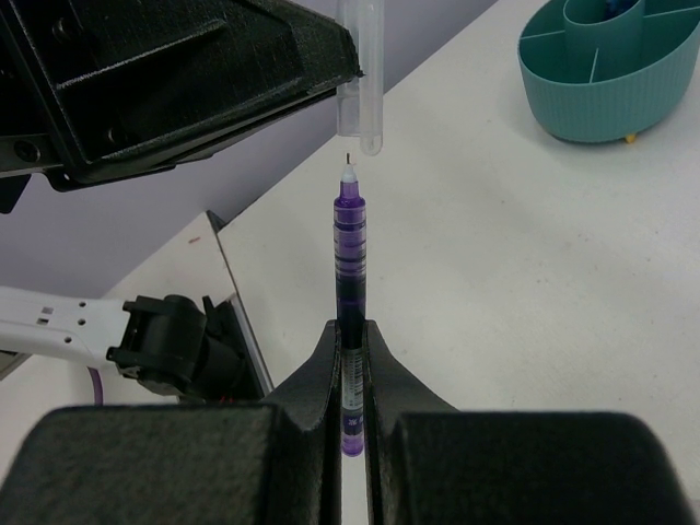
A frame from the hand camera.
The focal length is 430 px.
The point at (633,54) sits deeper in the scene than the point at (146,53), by 26.4 cm.
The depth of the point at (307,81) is 11.2 cm.
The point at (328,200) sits 58.6 cm from the camera.
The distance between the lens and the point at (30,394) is 68.4 cm.
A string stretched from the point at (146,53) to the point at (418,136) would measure 48.2 cm.
